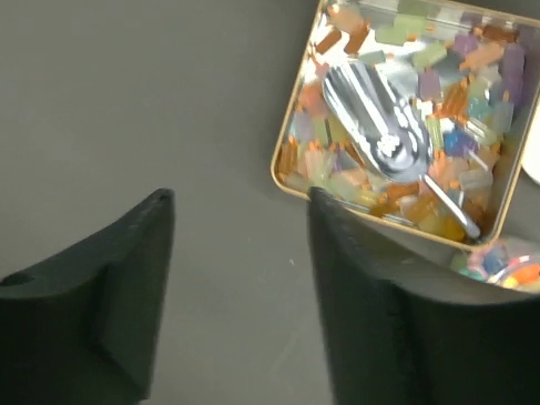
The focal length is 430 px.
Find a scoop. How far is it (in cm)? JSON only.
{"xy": [391, 141], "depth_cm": 38.4}
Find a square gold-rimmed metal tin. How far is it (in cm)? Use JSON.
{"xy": [379, 2], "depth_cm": 38.4}
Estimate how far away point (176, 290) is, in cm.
43.0
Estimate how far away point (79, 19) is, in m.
0.46
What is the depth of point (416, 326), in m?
0.06
